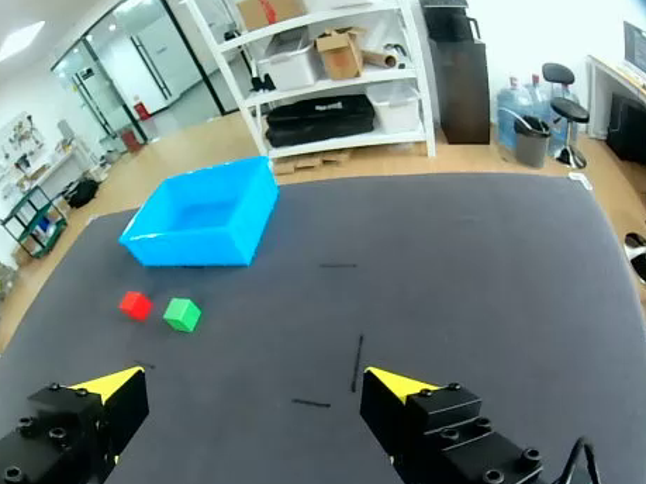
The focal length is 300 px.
**Can you tell how far pixel (231,483) is from the camera?
a: 14.6 inches
b: 7.5 inches**
b: 7.5 inches

**Which of these is closer to the viewer: pixel (406,113) or pixel (73,225)?
a: pixel (406,113)
b: pixel (73,225)**
a: pixel (406,113)

**Not the pixel distance, the real one: how far is pixel (493,297) from pixel (31,215)?
a: 771.4 inches
b: 182.2 inches
c: 374.9 inches
d: 88.6 inches**
b: 182.2 inches

